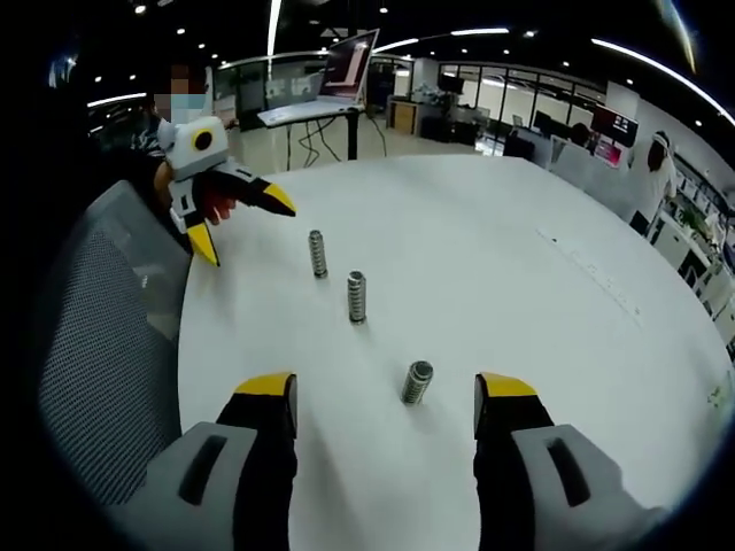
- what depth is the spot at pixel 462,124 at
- 396 cm
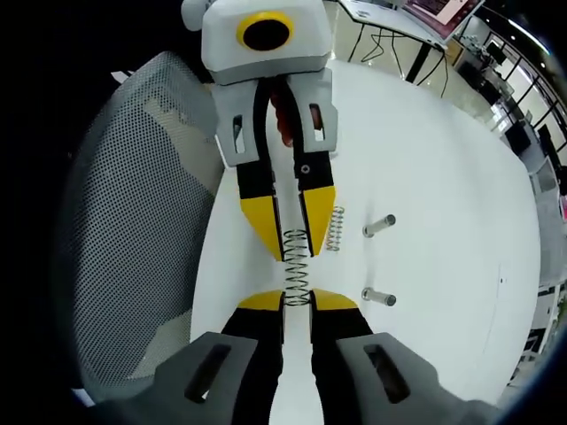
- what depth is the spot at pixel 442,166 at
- 26 cm
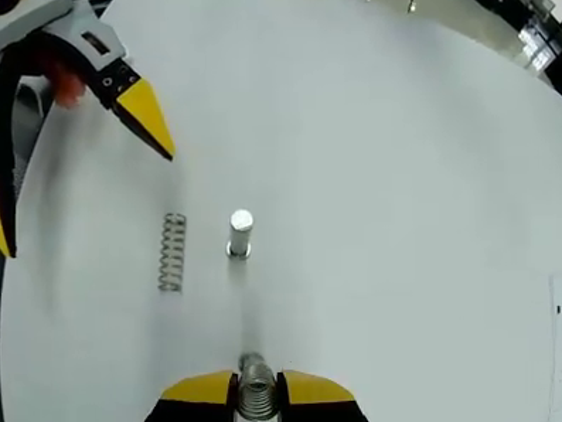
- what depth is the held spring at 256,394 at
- 10 cm
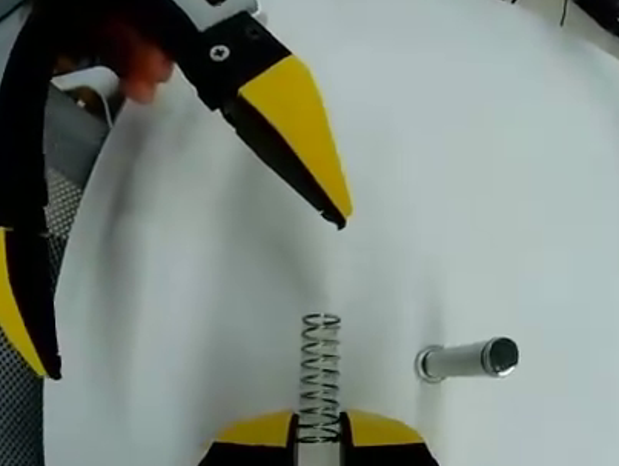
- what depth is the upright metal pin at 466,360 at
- 9 cm
